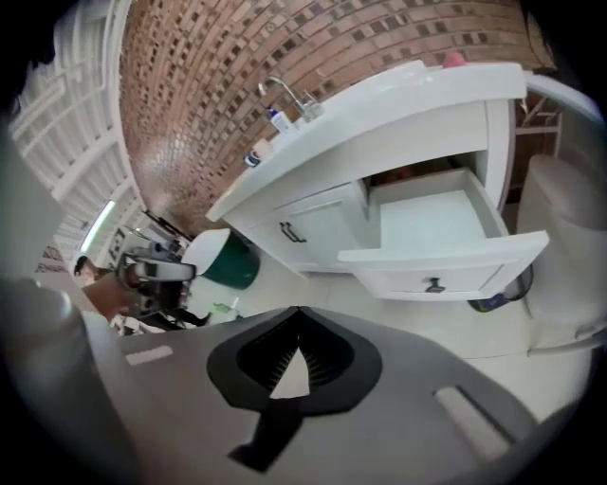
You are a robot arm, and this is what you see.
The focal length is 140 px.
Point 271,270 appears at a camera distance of 141.5 cm.
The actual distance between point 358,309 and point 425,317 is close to 35.2 cm.
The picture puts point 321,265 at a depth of 76.4 cm.
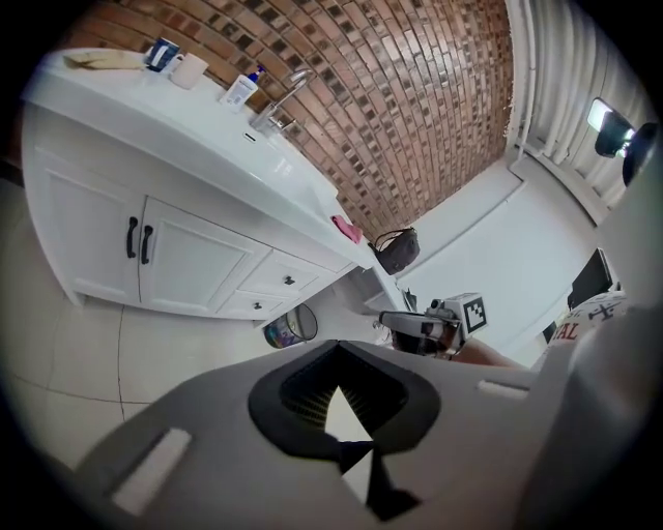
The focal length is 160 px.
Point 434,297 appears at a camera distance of 122.3 cm.
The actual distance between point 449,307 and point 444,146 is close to 121.1 cm.
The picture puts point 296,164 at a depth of 61.1 cm.
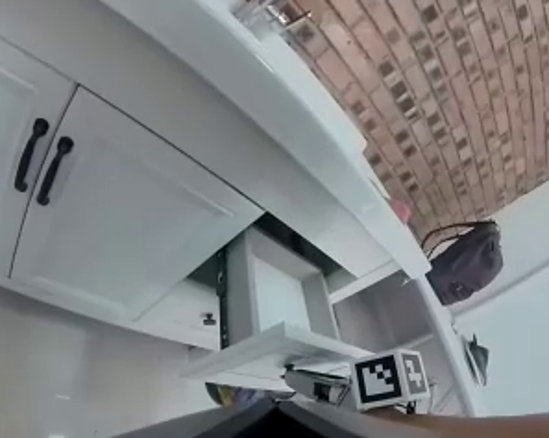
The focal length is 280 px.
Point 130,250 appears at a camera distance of 44.2 cm.
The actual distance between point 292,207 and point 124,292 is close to 38.6 cm.
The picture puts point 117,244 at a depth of 42.9 cm.
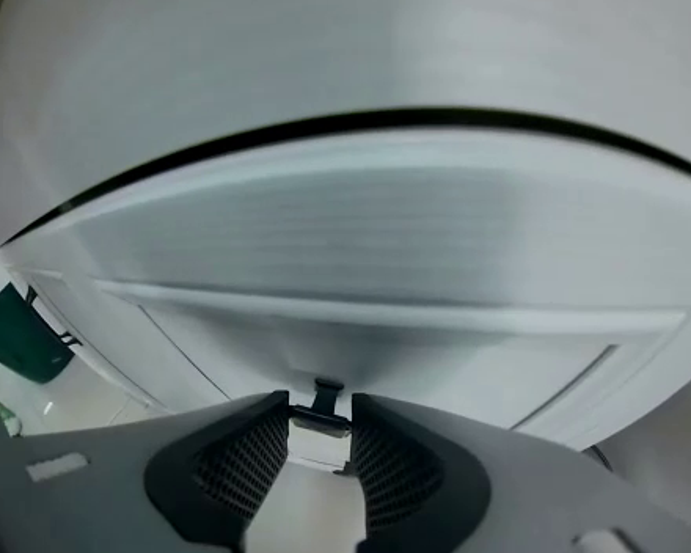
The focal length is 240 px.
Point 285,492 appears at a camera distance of 42.5 cm.
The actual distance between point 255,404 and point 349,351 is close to 4.7 cm.
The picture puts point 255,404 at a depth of 8.8 cm.
